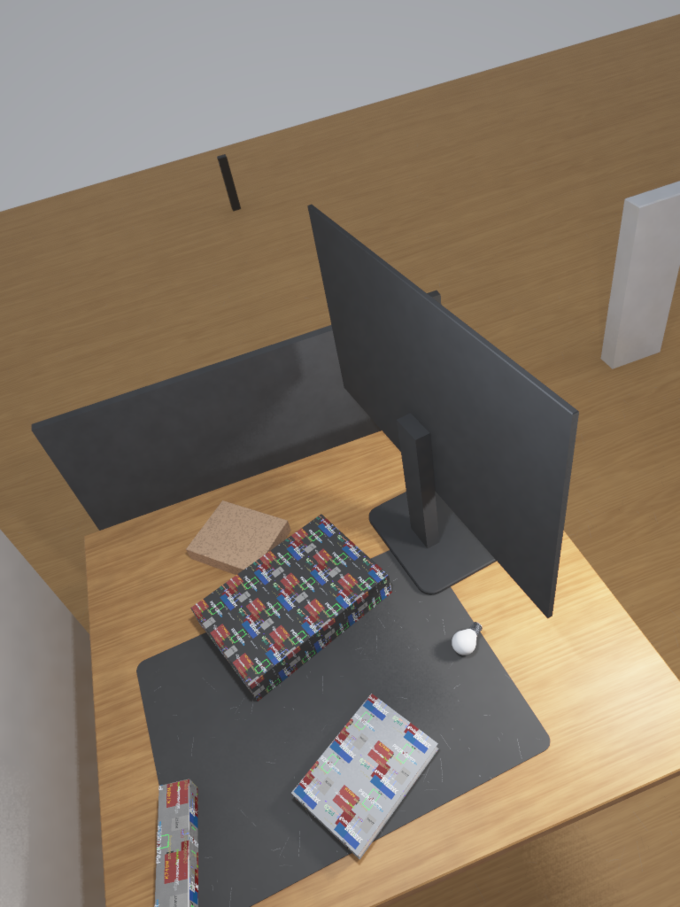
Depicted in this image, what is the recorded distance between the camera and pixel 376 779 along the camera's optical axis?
89.4 cm

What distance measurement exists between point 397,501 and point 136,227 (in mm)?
3487

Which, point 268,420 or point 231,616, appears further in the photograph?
point 268,420

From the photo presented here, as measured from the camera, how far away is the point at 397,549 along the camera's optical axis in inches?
45.94

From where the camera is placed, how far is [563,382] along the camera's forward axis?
2.482 m

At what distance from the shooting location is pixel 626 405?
2346 millimetres

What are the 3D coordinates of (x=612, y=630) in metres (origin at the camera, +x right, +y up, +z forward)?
(0.419, -0.272, 1.012)

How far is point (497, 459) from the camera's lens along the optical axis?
810 mm

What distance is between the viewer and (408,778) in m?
0.889

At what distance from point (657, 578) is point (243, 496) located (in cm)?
123.8

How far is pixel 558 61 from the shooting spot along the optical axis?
16.265ft

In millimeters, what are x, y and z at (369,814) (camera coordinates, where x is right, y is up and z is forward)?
(39, -475, 866)

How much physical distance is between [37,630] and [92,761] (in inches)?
11.36

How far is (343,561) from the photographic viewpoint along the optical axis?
1.114 m

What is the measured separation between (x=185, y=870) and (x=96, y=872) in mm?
446

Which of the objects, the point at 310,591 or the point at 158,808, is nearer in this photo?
the point at 158,808

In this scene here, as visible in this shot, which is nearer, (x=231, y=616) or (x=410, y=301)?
(x=410, y=301)
